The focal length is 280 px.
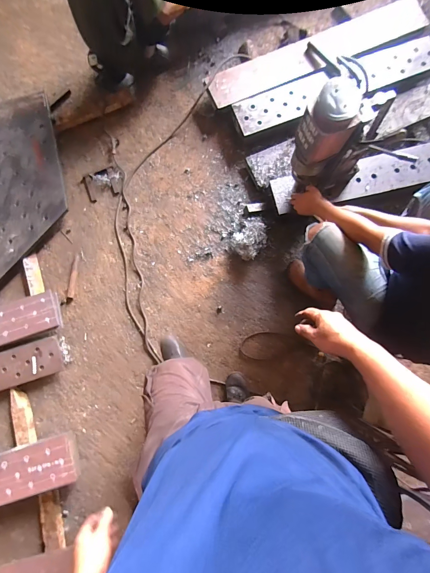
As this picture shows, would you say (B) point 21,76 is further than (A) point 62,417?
Yes

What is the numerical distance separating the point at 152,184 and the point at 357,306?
1.157m

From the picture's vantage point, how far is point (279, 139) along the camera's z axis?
4.915 feet

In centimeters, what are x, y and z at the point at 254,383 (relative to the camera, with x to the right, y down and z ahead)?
(18.1, 45.6, 131.3)

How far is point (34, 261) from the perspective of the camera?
1.404 meters

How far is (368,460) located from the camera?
0.404m

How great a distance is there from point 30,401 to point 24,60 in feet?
6.142

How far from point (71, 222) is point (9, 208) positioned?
293 millimetres

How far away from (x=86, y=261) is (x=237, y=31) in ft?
5.020

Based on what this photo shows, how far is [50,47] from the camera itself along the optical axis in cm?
162.1

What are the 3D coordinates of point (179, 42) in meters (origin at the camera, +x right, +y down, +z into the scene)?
(-0.200, -1.365, 1.624)

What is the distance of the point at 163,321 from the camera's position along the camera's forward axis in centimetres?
139.8

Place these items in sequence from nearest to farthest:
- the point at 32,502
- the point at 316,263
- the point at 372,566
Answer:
1. the point at 372,566
2. the point at 316,263
3. the point at 32,502

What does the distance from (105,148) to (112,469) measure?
1590mm

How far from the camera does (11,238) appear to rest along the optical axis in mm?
1379

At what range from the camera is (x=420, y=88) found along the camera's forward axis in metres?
1.495

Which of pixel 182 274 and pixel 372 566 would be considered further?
pixel 182 274

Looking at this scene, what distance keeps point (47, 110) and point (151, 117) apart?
1.735ft

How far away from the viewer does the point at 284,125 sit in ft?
4.822

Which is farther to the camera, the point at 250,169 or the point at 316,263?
the point at 250,169

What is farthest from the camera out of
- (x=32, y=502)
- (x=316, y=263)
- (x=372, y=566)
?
(x=32, y=502)

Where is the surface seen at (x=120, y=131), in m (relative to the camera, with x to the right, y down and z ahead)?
(-0.506, -0.829, 1.523)

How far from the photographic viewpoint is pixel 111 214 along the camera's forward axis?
4.850 ft
